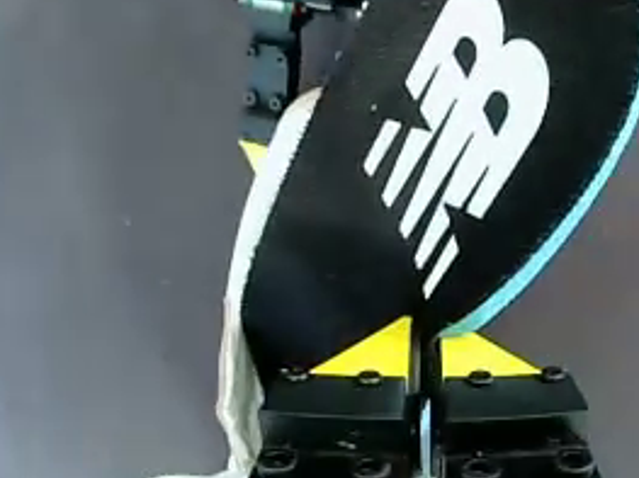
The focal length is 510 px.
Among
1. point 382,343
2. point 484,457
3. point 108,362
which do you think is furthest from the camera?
point 108,362

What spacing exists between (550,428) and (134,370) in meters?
0.28

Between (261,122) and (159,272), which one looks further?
(159,272)

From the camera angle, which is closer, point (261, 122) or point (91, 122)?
point (261, 122)

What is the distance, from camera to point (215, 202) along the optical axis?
281 mm

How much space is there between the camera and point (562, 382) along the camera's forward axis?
0.08m

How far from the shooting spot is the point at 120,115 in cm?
29.2

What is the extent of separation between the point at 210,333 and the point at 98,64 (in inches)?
7.03

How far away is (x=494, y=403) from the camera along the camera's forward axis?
0.08 m

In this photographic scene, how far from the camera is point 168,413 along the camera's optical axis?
299 mm

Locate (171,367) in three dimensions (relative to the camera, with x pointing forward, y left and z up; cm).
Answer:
(29.6, 9.1, -8.0)

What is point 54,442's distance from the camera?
327 millimetres

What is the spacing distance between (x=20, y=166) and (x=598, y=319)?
374 mm

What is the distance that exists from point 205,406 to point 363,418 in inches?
9.28

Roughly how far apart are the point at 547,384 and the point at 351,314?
2.13 inches

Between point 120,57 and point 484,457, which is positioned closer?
point 484,457

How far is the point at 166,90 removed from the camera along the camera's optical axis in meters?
0.28

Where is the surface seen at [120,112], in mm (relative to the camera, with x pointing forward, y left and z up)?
(292, 125, 71)

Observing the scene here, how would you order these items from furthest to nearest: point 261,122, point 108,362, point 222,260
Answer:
point 108,362, point 222,260, point 261,122

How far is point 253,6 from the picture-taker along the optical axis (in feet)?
0.63

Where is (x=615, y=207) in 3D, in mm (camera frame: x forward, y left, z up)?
(233, -152, 12)

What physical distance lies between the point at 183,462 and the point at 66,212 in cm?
17.2

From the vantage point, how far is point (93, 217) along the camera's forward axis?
0.988ft
